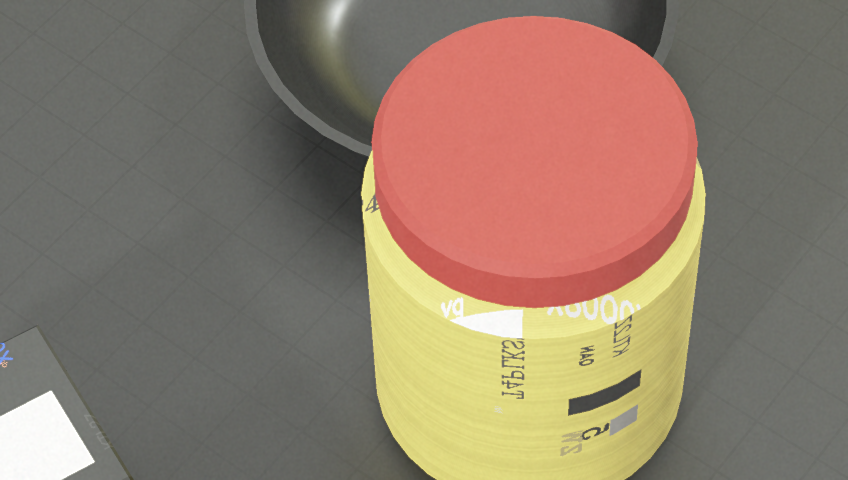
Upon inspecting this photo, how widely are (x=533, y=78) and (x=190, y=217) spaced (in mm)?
133

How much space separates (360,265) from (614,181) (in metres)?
0.122

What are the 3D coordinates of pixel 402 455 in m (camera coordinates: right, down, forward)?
(-0.005, 0.050, 0.566)

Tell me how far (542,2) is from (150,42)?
0.103 m

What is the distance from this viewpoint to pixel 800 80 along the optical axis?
2.051 feet

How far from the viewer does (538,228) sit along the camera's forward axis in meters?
0.482

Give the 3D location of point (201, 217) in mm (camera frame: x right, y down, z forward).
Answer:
(-55, -6, 605)

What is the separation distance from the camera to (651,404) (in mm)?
535

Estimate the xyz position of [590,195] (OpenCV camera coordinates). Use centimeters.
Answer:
(3.3, -0.9, 48.6)

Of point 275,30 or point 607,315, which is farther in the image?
point 275,30

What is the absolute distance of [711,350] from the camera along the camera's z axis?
580mm

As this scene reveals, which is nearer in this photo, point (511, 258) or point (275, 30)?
point (511, 258)

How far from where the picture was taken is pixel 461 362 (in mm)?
506

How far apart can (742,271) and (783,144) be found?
4.0 cm

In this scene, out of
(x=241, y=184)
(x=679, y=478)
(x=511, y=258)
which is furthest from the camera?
(x=241, y=184)

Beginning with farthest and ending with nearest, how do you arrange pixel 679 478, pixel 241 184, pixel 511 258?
1. pixel 241 184
2. pixel 679 478
3. pixel 511 258

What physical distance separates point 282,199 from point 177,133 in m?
0.035

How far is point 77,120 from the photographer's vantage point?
62.3cm

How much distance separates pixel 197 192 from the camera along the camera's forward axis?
2.001 feet

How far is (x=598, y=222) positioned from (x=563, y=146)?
0.020 m

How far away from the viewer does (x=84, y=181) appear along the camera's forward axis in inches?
24.12

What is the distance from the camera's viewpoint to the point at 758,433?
56.7 cm
